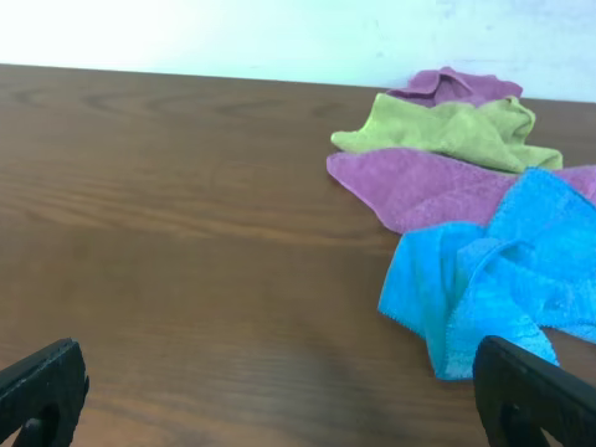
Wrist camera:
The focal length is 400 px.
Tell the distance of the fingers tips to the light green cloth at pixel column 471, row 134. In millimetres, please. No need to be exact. About 424 millimetres.
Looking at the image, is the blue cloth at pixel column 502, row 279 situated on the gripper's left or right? Right.
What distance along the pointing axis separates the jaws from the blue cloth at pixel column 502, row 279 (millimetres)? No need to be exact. About 180 millimetres.
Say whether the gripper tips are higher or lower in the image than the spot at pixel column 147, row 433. Higher.
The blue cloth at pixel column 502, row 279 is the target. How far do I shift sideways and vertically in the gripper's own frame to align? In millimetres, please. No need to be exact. Right 168 millimetres, then down 91 millimetres.
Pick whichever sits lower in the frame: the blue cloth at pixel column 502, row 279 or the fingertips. The fingertips.
